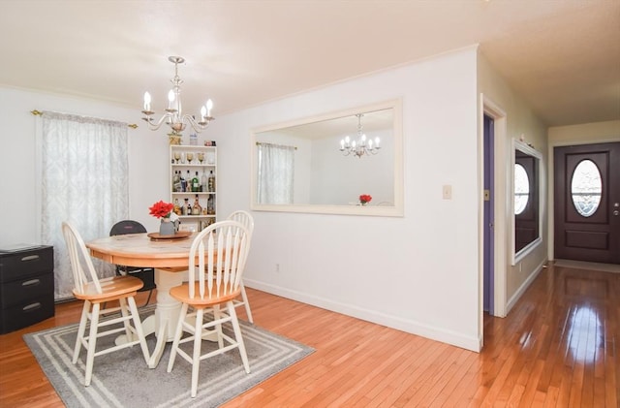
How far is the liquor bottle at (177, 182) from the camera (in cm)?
466.0
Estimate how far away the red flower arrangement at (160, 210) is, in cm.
283.2
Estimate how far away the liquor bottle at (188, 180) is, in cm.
478.1
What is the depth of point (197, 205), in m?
4.773
